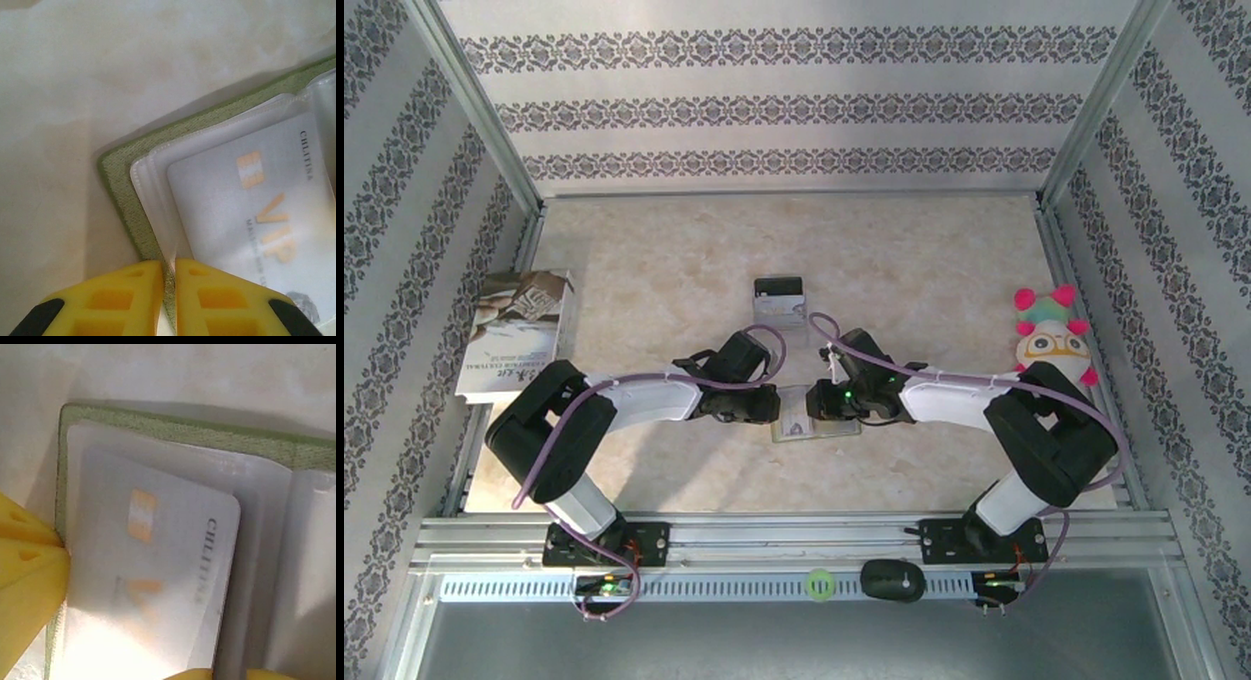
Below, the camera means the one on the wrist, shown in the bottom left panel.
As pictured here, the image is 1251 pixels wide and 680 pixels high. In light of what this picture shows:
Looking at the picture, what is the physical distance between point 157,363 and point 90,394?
2.5 centimetres

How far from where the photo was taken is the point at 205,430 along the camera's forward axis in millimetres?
105

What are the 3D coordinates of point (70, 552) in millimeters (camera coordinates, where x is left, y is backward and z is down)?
(27, -136, 11)

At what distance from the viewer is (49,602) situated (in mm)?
131

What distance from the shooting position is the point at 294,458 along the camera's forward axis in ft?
0.30

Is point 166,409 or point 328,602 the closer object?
point 328,602

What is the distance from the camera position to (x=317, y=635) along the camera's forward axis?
3.52 inches

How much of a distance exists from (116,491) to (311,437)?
0.172ft

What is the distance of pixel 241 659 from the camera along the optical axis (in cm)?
9.9

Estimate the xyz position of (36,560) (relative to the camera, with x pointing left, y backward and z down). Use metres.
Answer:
(0.033, -0.124, 0.012)

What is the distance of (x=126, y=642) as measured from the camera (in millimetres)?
121

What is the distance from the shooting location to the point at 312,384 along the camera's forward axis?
0.09m

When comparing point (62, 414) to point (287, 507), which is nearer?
point (287, 507)

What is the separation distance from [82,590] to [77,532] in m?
0.02

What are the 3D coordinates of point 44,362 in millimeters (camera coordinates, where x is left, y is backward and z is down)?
(35, -142, -43)

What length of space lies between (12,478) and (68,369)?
43 mm

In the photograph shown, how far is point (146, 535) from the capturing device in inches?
4.50

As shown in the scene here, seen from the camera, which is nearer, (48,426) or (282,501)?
(282,501)

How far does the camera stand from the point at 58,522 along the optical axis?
0.469 feet

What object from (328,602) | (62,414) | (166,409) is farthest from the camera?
(62,414)

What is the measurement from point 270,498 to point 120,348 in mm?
58

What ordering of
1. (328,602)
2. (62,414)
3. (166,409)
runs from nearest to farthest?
(328,602), (166,409), (62,414)

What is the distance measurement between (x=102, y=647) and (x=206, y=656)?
36 mm
